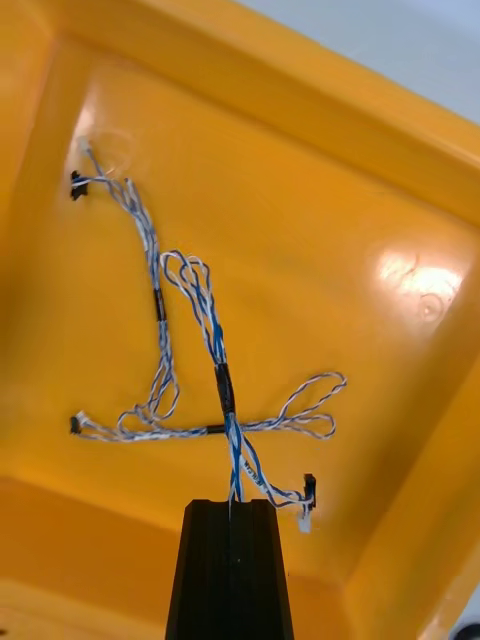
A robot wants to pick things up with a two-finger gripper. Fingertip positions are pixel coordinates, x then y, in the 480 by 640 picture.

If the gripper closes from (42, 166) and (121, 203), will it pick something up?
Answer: Yes

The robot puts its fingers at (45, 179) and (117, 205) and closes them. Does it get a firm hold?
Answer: Yes

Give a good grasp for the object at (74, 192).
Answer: [[78, 216], [82, 154]]

